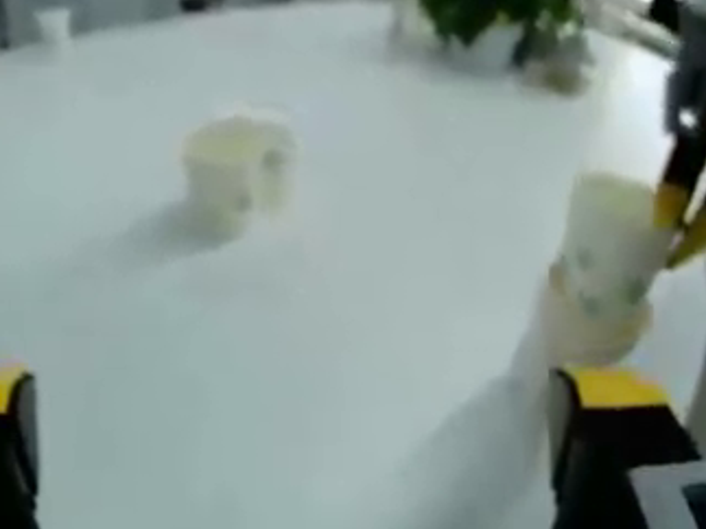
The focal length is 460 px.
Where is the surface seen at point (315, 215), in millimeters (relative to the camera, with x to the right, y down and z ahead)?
(-34, -46, 431)

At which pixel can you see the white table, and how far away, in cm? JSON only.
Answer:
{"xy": [366, 210], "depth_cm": 44.7}

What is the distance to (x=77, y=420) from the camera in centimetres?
23.9

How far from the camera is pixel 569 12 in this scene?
2.376ft

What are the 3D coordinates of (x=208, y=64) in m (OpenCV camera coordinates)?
(-0.239, -0.334, 0.703)

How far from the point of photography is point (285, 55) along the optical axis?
78.2 centimetres

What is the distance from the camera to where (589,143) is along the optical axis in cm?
65.9

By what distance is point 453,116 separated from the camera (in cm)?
65.0

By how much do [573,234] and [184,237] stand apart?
0.30 metres

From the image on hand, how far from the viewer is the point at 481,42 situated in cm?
81.1

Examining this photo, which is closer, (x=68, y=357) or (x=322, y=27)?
(x=68, y=357)

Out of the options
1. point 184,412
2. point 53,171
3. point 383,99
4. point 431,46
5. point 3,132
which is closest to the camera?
point 184,412

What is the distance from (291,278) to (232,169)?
0.10 meters

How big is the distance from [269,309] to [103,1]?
93.7cm

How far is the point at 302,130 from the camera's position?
0.56 meters

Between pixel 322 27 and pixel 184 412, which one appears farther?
pixel 322 27

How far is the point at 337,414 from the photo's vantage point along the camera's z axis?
28.2 cm

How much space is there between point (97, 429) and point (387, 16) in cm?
122.0
